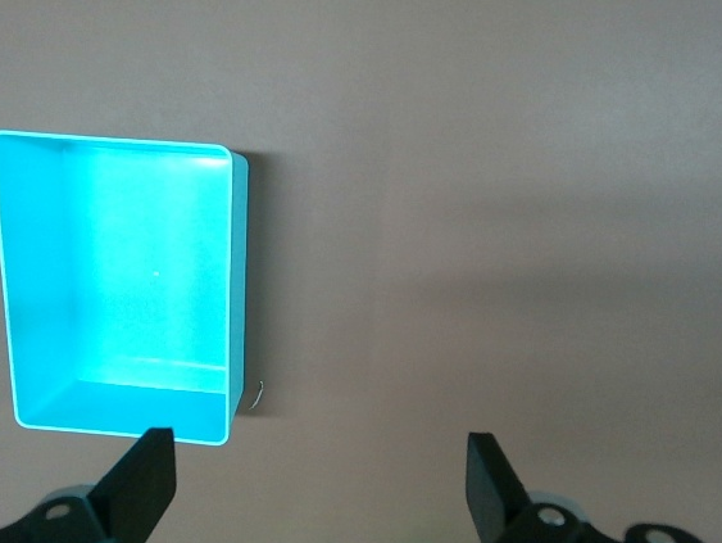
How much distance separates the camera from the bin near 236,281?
I'd estimate 0.558 meters.
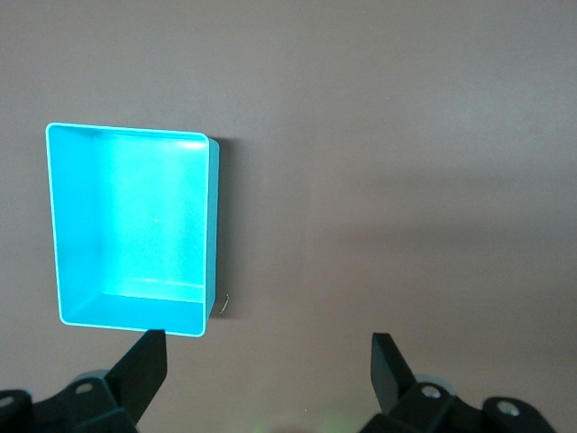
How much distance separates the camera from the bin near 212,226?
I'd estimate 0.586 meters.
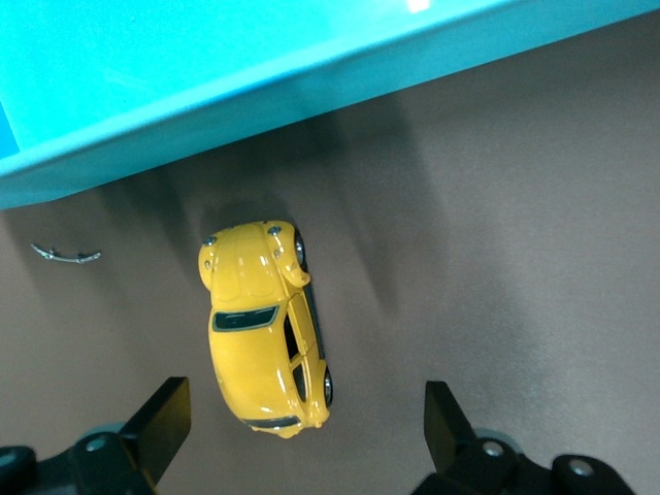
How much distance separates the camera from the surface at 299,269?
I'd estimate 0.180 meters.
